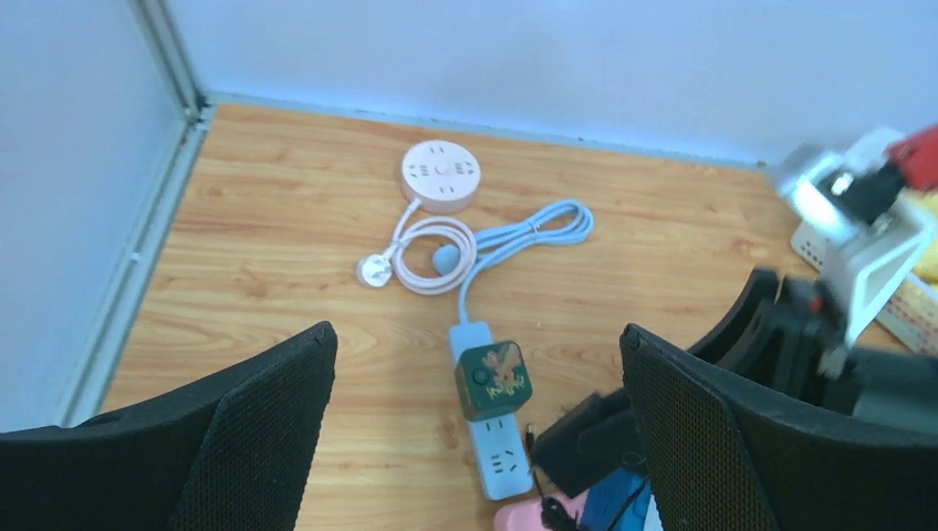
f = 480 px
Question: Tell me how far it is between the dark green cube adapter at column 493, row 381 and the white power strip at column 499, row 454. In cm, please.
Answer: 8.1

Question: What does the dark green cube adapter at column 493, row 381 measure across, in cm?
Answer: 6.3

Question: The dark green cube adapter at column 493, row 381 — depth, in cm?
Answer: 42.1

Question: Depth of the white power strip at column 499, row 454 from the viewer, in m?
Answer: 0.449

